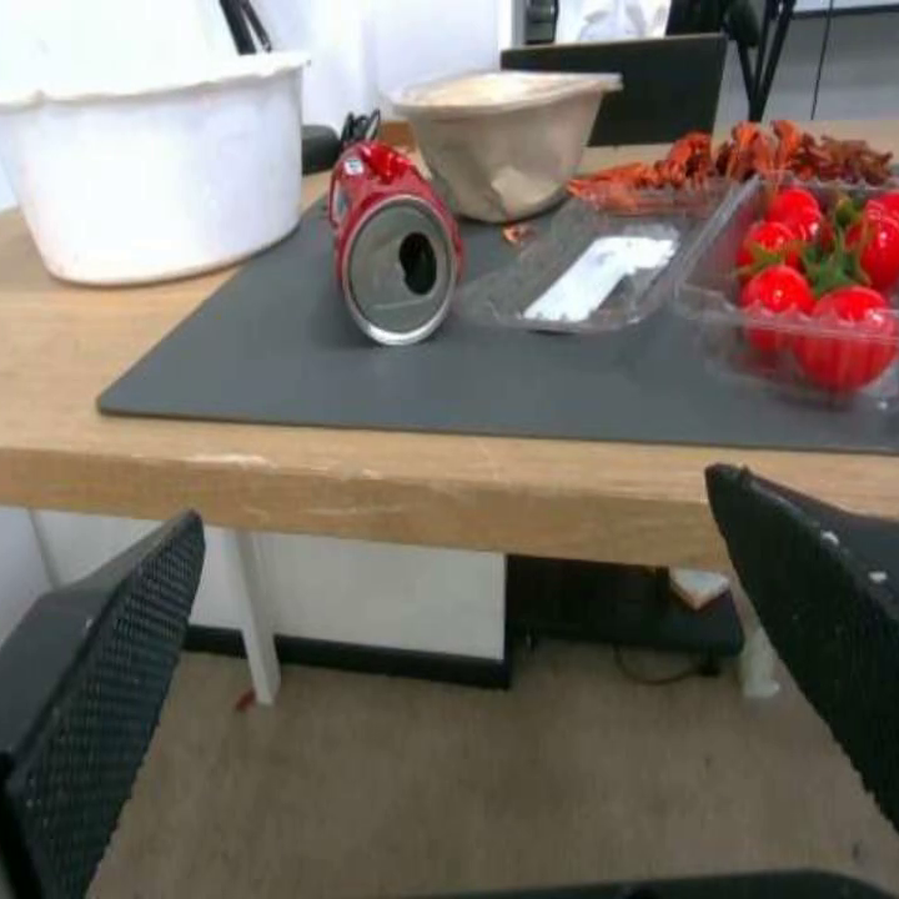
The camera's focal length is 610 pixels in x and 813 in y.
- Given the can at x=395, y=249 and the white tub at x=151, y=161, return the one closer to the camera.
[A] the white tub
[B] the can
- B
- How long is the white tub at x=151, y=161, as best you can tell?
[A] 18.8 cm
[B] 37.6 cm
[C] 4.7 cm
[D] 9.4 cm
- A
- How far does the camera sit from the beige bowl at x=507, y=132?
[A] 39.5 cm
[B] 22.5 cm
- A
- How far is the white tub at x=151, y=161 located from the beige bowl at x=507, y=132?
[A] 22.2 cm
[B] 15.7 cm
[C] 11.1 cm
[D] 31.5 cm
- A
